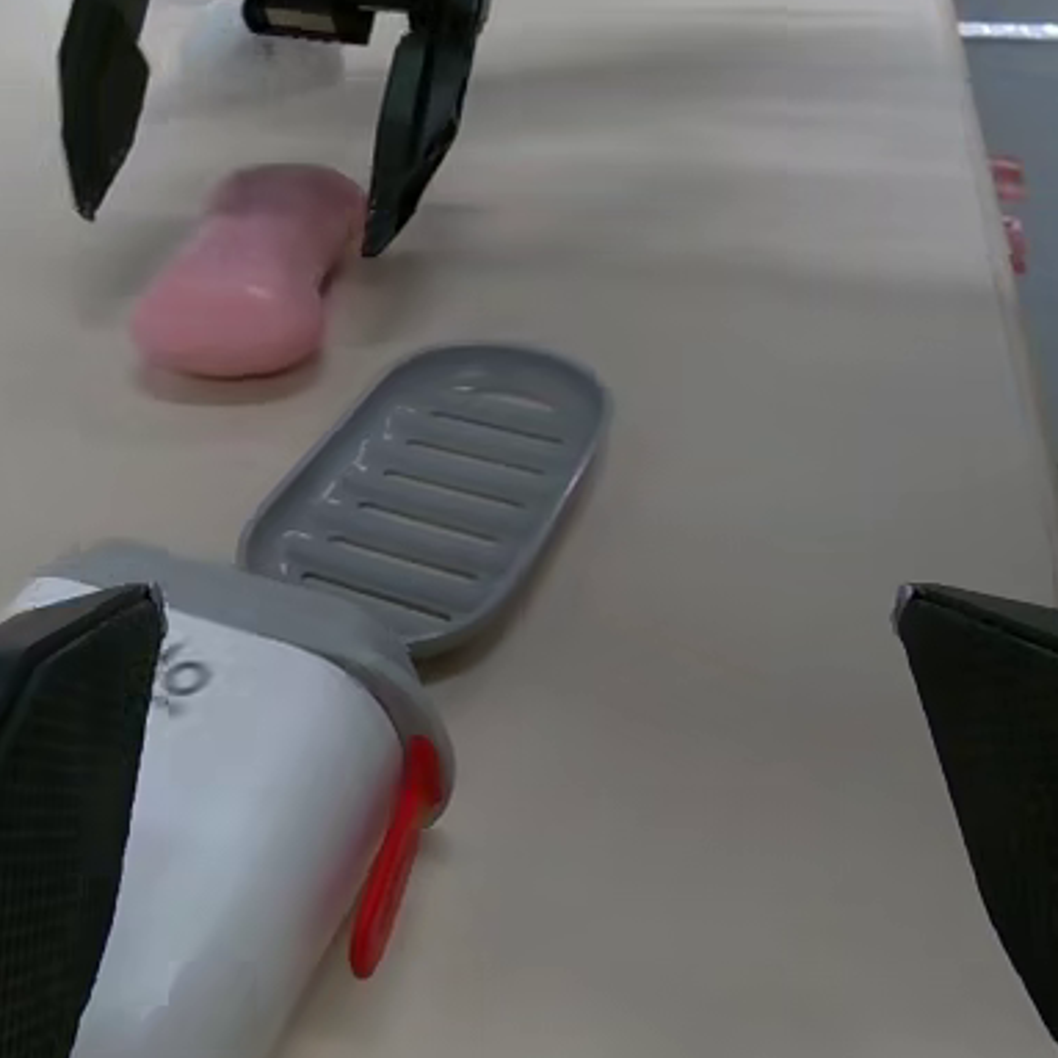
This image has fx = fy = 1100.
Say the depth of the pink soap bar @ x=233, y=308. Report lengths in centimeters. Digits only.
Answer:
25.2
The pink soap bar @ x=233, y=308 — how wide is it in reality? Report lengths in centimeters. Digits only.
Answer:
3.5
